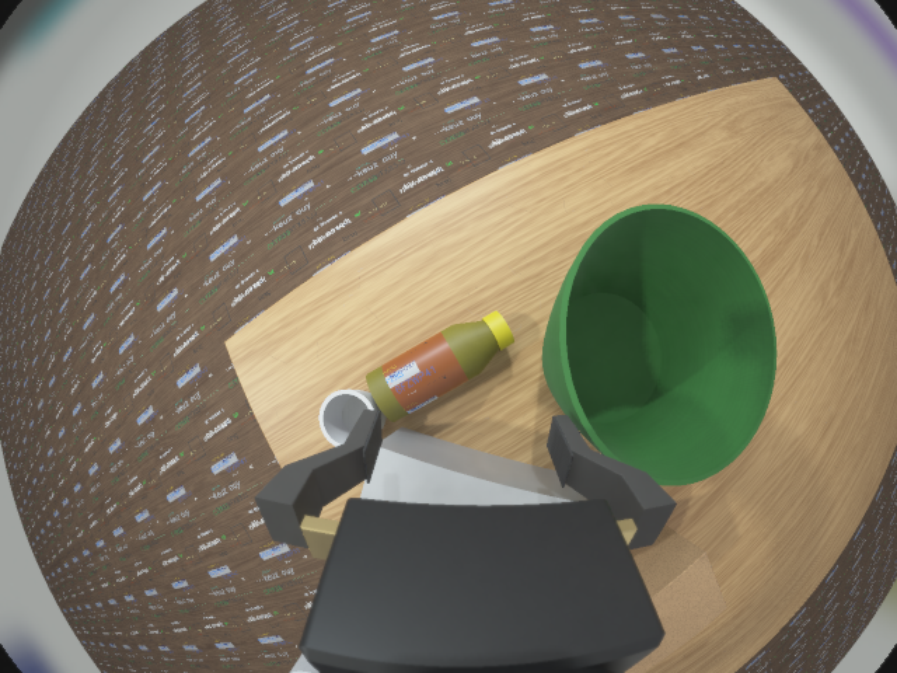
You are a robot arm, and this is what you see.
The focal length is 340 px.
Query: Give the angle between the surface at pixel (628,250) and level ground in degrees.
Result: 81
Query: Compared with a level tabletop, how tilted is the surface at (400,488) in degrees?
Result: 0
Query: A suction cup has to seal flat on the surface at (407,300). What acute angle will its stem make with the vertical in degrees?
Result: 0
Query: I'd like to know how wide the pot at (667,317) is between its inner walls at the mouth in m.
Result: 0.16
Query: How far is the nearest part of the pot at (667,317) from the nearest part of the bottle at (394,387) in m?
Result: 0.02
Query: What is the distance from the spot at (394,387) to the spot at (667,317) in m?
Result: 0.24
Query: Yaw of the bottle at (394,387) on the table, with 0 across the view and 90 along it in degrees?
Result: 30
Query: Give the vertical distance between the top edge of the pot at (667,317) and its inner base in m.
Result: 0.13
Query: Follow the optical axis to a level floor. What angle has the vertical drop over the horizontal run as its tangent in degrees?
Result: 82
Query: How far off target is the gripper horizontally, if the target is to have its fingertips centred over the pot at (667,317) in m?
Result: 0.13
